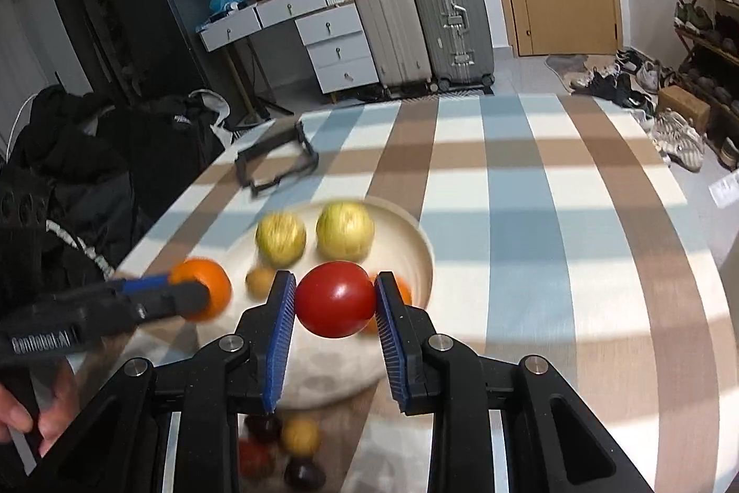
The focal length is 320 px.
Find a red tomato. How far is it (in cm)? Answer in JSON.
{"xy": [334, 297], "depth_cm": 11.2}
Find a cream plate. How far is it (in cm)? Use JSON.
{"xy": [325, 370], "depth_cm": 20.2}
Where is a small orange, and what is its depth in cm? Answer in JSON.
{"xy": [203, 271], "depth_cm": 16.6}
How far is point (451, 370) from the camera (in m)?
0.068
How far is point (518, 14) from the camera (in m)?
1.588
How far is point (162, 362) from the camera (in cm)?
24.3
